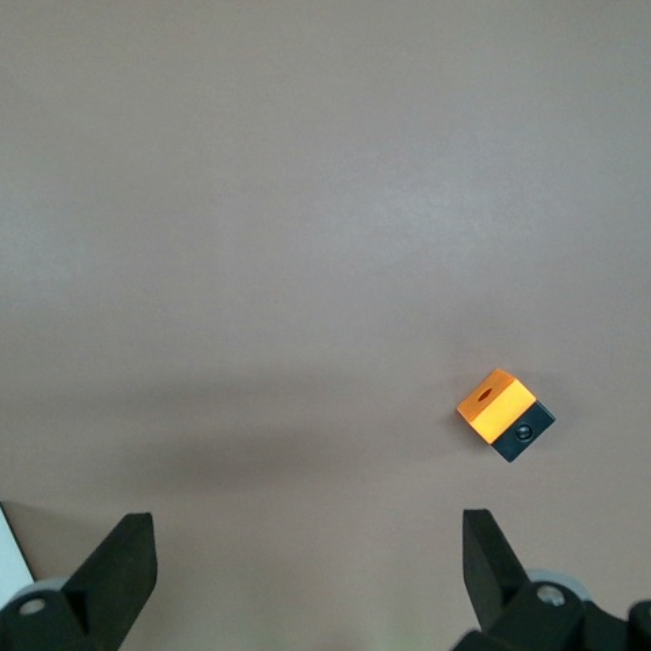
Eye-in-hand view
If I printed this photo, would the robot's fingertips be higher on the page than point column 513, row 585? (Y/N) Y
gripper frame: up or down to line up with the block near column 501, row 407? down
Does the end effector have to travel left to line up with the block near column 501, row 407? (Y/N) N
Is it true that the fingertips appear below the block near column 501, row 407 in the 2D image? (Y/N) Y
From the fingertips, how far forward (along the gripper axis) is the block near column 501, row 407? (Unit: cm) 39.9 cm
